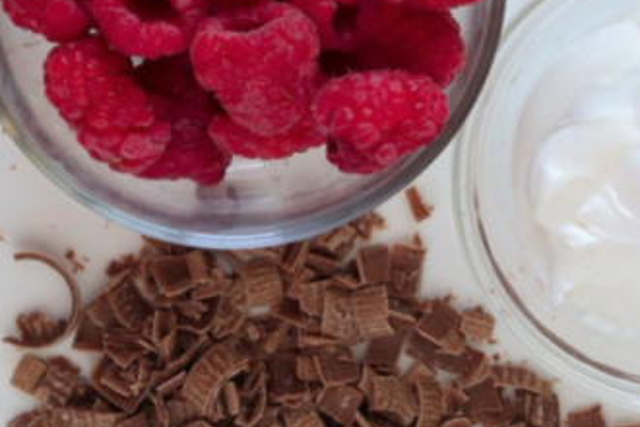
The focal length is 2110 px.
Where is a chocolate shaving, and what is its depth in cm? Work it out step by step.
Pixel: (39, 319)
Edge pixels: (39, 350), (55, 259)
Size in pixels = √((55 − 39)² + (350 − 259)²) = 92 px
Real size ≈ 2.0 cm
Distance from the camera = focal length × real size / size in pixels = 2110 × 2.0 / 92 = 45.9 cm
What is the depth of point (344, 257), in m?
0.462
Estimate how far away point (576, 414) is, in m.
0.464
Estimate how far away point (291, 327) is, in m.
0.460
